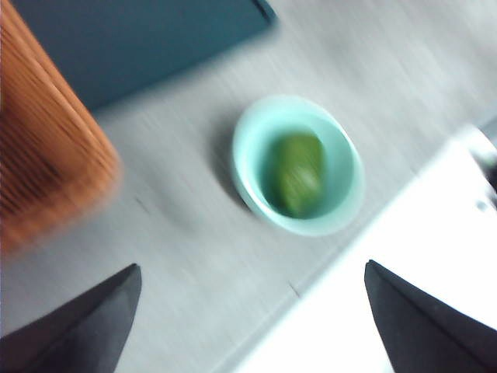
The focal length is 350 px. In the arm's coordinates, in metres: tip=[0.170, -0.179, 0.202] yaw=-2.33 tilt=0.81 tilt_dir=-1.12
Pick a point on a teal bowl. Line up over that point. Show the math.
Teal bowl: pixel (276, 116)
Going straight down, the gripper lands at: (177, 305)
Gap right in the picture ≈ 0.074 m
Gap up in the picture ≈ 0.169 m
Picture right, in the arm's axes = (cos(yaw), sin(yaw)) = (cos(-2.33), sin(-2.33)) = (-0.688, -0.725)
Picture up, in the arm's axes = (-sin(yaw), cos(yaw)) = (0.725, -0.688)
Move = gap right × picture right + gap up × picture up = 0.074 × (-0.688, -0.725) + 0.169 × (0.725, -0.688) = (0.072, -0.170) m
Target = tip + move = (0.170, -0.179) + (0.072, -0.170) = (0.242, -0.349) m
Length of the move = √(0.072² + (-0.170)²) = 0.185 m
Lined up already (within 0.02 m)? 0.185 ≥ 0.02, so no
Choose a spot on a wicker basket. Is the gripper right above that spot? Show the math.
Wicker basket: pixel (59, 163)
Going straight down, the gripper lands at: (177, 305)
Gap right in the picture ≈ -0.099 m
Gap up in the picture ≈ 0.100 m
Picture right, in the arm's axes = (cos(yaw), sin(yaw)) = (cos(-2.33), sin(-2.33)) = (-0.688, -0.725)
Picture up, in the arm's axes = (-sin(yaw), cos(yaw)) = (0.725, -0.688)
Move = gap right × picture right + gap up × picture up = -0.099 × (-0.688, -0.725) + 0.100 × (0.725, -0.688) = (0.141, 0.003) m
Target = tip + move = (0.170, -0.179) + (0.141, 0.003) = (0.311, -0.176) m
Length of the move = √(0.141² + 0.003²) = 0.141 m
Lined up (within 0.02 m)? 0.141 ≥ 0.02, so no
